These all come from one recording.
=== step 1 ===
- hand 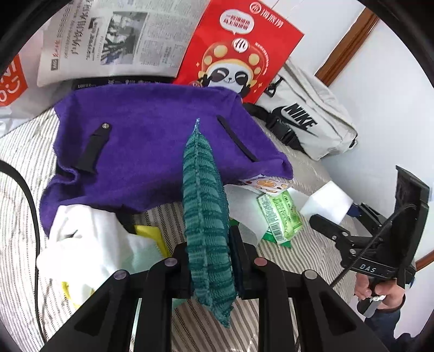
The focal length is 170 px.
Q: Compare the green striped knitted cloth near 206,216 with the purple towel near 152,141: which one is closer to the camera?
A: The green striped knitted cloth
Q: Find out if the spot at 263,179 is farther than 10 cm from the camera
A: Yes
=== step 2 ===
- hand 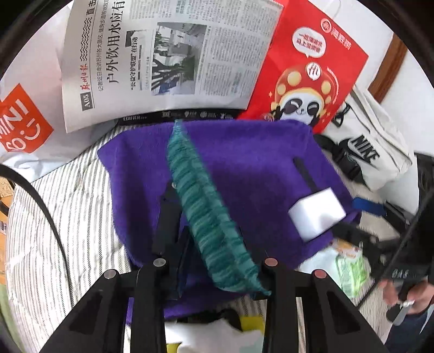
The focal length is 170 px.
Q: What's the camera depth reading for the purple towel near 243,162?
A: 24.0 cm
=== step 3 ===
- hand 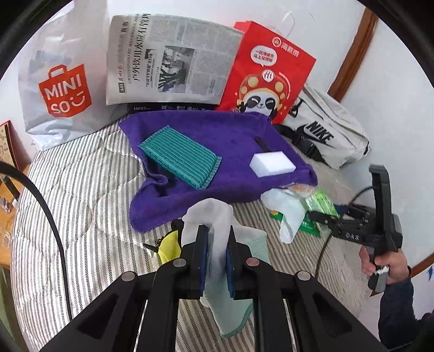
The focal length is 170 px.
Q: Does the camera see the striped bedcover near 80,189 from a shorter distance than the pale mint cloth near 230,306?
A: No
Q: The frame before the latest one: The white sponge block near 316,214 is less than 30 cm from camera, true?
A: Yes
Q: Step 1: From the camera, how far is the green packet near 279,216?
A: 20.8 cm
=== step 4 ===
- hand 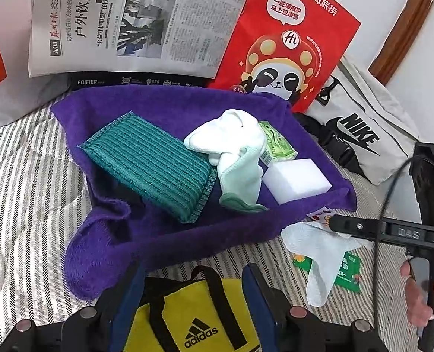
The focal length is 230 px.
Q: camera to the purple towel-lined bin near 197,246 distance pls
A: 16.6 cm
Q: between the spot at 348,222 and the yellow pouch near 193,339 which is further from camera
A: The spot at 348,222
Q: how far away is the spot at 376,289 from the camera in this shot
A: 24.6 cm
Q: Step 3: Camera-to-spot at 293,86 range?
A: 36.8 cm
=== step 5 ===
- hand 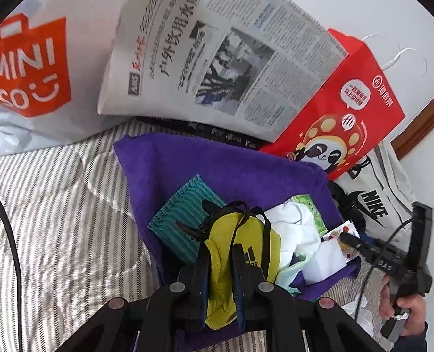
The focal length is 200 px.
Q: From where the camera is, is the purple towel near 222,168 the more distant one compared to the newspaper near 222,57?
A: Yes
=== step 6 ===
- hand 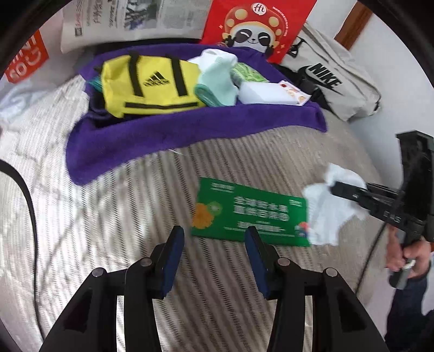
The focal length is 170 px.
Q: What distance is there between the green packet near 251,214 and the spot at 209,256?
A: 5.4 cm
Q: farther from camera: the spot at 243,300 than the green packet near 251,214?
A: No
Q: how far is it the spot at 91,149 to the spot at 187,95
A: 10.4 cm
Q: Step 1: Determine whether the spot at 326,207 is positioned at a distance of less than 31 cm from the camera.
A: Yes
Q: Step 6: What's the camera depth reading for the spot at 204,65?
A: 15.0 cm
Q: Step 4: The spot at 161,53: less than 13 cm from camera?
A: No
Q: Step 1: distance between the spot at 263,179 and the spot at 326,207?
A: 11.2 cm
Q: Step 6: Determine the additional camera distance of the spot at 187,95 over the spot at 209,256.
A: 2.1 cm
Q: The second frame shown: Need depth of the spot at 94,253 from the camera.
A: 13.6 cm
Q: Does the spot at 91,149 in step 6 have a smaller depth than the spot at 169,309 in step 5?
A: No
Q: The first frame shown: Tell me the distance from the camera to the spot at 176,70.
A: 26.0 cm
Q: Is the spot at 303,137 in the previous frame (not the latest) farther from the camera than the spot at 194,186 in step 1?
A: Yes
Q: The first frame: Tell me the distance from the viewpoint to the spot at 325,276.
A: 22.5 cm
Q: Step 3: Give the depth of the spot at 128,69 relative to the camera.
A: 21.3 cm
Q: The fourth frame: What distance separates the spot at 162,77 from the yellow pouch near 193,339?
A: 33.2 cm
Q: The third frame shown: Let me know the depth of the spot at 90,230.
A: 16.6 cm
